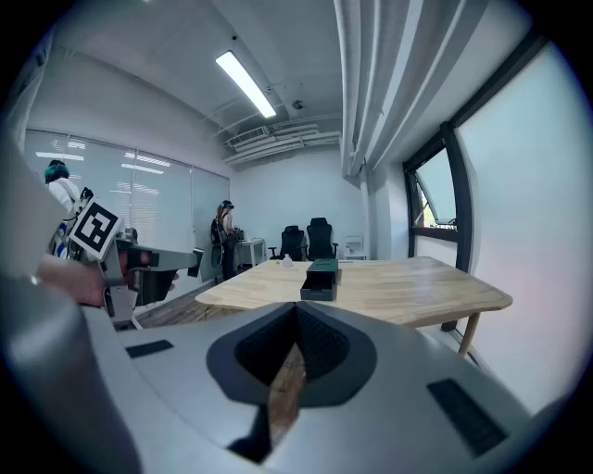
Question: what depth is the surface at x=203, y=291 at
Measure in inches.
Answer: 87.0 in

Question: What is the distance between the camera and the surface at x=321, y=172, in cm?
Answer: 293.0 cm

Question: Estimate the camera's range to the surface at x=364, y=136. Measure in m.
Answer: 1.306 m

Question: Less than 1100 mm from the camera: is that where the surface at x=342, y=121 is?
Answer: No

